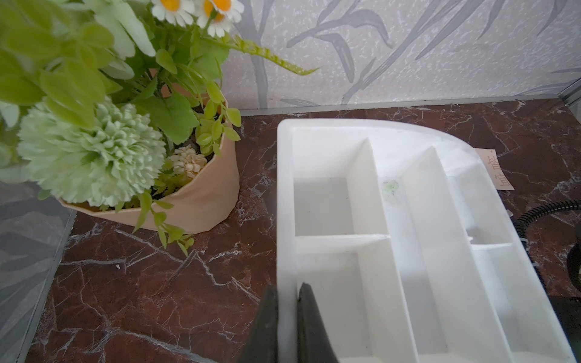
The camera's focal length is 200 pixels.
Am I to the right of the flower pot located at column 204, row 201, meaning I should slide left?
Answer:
yes
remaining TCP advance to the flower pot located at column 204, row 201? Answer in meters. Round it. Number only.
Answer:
0.15
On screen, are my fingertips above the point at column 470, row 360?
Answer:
yes
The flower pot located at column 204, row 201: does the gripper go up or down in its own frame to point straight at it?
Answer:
down
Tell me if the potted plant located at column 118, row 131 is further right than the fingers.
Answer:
no
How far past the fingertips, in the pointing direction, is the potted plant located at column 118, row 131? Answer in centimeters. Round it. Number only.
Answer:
5
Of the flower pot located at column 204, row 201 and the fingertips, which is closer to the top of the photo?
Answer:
the flower pot located at column 204, row 201
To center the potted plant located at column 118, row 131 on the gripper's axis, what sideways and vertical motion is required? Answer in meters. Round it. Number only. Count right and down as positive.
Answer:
[-0.09, -0.06]
